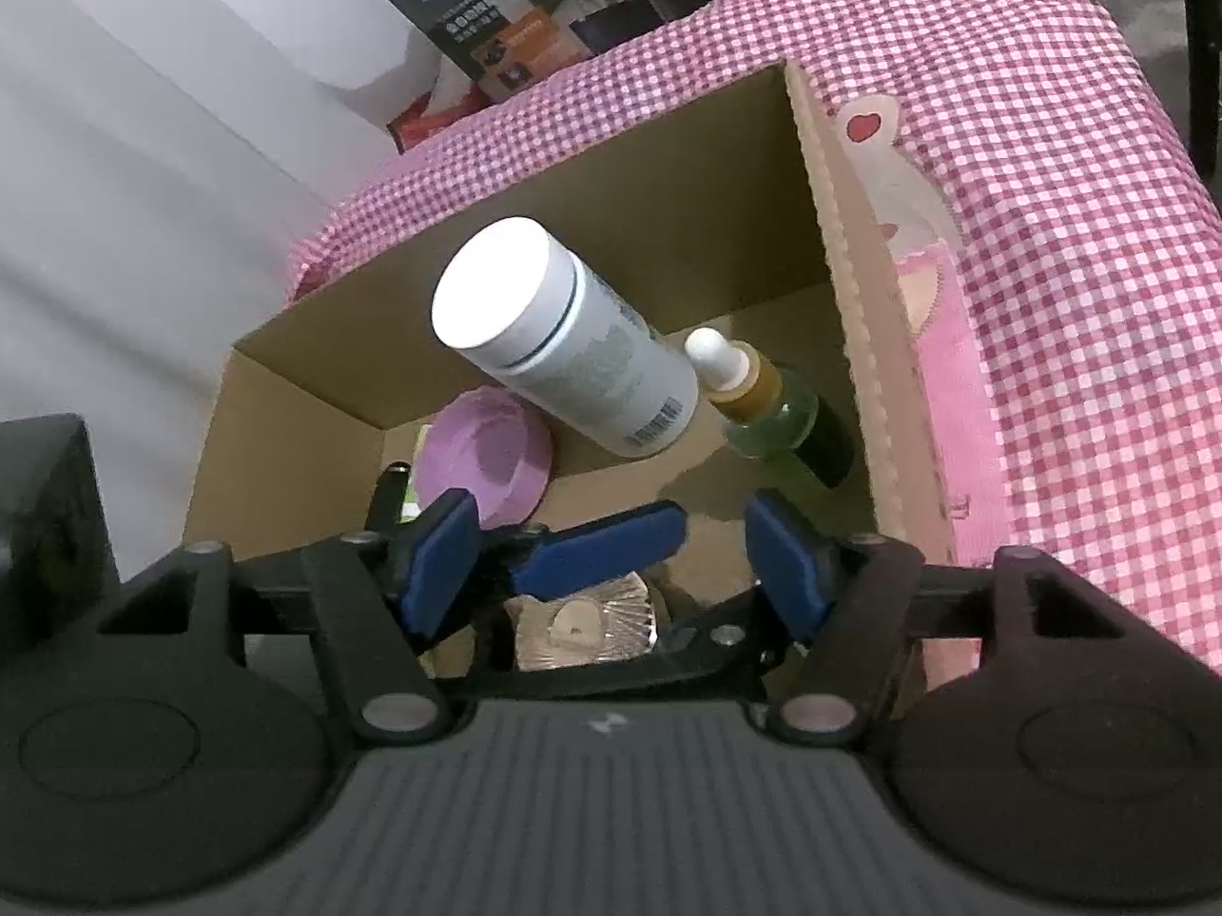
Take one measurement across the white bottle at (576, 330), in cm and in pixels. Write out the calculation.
Physical size: about 4.9 cm
Opposite edges: (529, 398), (608, 287)
Size in pixels = sqrt((608 - 529)^2 + (398 - 287)^2) = 136 px
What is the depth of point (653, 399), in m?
0.278
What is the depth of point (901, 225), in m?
0.280
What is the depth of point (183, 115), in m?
1.268
